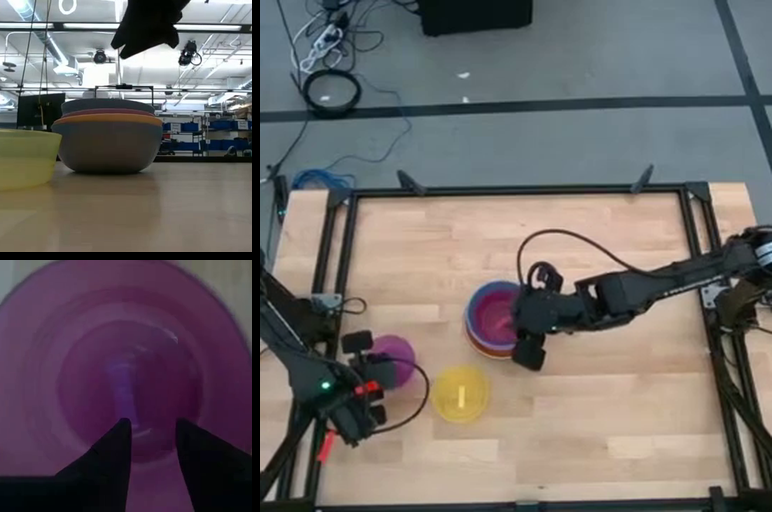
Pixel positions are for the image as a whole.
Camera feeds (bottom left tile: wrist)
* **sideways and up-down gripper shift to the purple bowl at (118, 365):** 2 cm left, 2 cm up.
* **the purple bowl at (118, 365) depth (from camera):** 14 cm.
